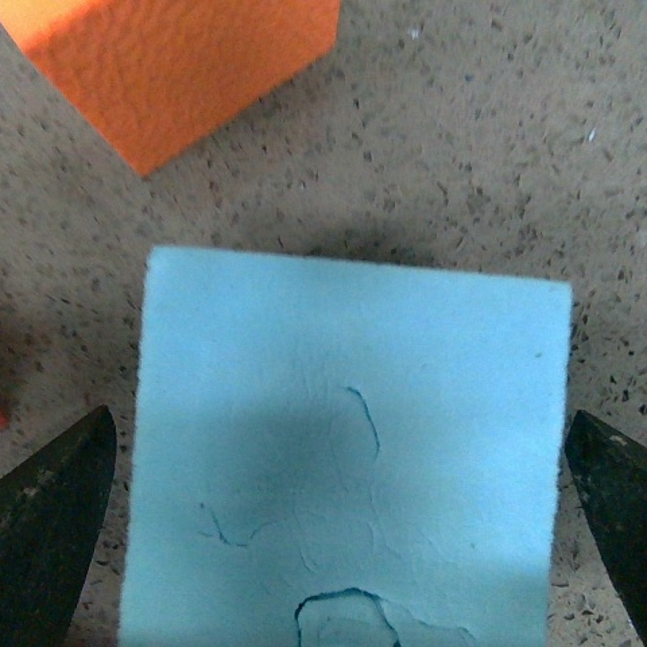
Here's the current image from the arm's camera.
The horizontal and vertical correction to target the orange cube near <157, 73> is 3 centimeters to the left and 6 centimeters up.
